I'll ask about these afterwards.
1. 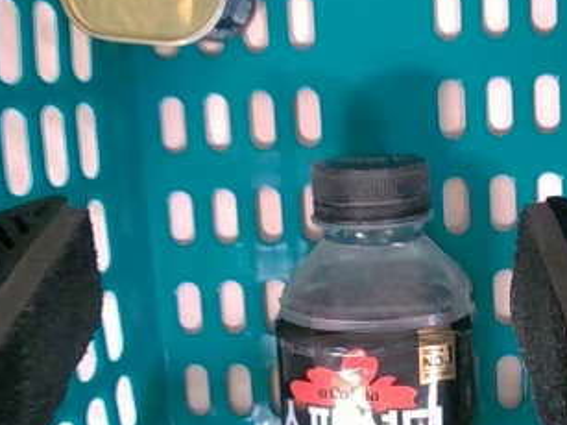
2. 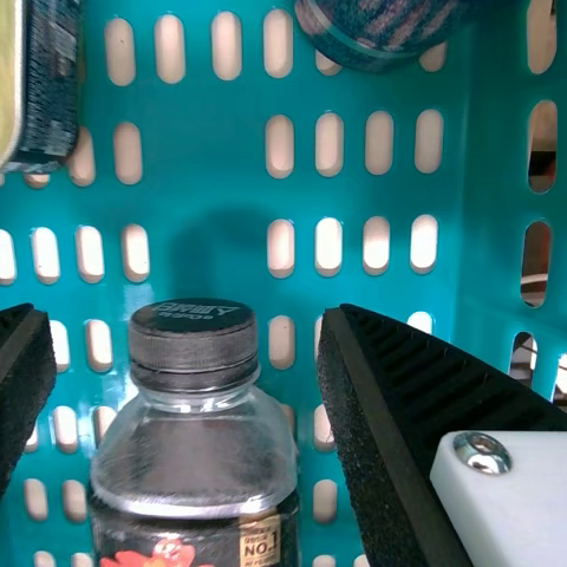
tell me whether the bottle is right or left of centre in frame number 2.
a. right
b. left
b
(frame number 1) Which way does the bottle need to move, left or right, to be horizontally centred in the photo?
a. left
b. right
a
